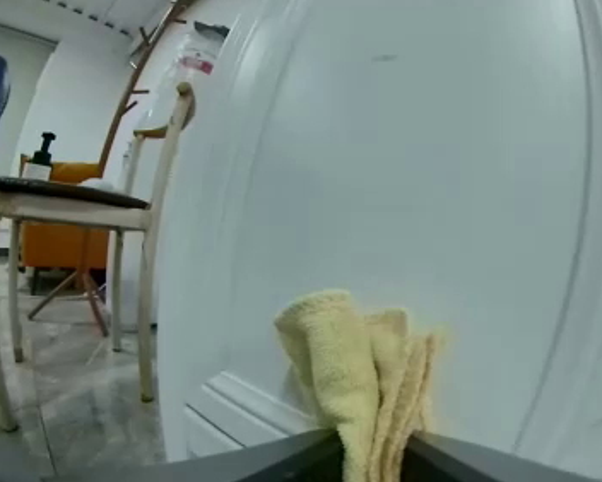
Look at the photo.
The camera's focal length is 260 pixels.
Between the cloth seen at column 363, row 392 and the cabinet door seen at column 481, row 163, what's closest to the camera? the cloth
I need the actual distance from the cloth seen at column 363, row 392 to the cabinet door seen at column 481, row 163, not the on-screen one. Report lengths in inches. 4.3 inches
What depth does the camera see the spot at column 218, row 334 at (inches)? 7.4 inches
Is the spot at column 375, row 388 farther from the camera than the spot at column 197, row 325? no
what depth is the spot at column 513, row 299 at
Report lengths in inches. 3.2 inches
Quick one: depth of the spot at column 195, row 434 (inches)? 8.0 inches
